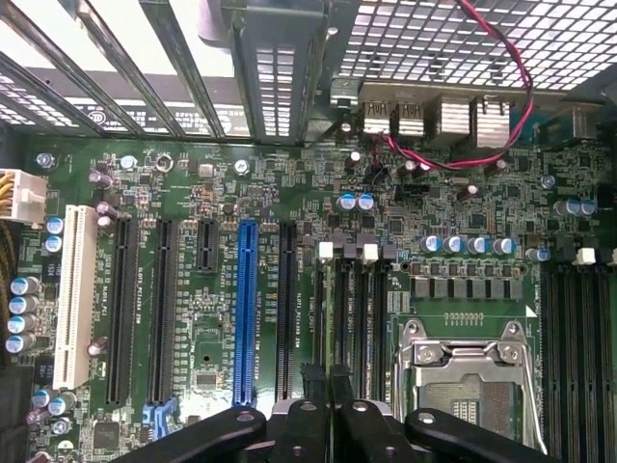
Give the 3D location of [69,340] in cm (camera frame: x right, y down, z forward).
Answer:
(-11.1, 4.8, 17.5)

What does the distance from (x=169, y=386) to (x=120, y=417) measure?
0.03 m

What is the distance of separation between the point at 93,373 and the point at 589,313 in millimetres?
262

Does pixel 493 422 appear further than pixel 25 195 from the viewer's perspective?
Yes

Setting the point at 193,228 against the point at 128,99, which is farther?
the point at 193,228

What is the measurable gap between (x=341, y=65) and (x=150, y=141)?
4.19 inches

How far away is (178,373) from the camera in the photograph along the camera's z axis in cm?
19.0

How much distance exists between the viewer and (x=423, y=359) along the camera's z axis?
19.4 cm

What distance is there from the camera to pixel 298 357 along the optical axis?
7.66 inches

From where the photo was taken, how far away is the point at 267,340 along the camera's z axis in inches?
7.65

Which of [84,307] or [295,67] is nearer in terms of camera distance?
[295,67]

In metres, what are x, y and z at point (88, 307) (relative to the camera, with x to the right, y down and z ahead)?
(-0.108, 0.035, 0.185)

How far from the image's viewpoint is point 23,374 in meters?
0.18

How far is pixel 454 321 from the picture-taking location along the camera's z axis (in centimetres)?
20.2

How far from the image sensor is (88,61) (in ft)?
0.41

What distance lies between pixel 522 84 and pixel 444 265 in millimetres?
94

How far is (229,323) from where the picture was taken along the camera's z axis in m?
0.19
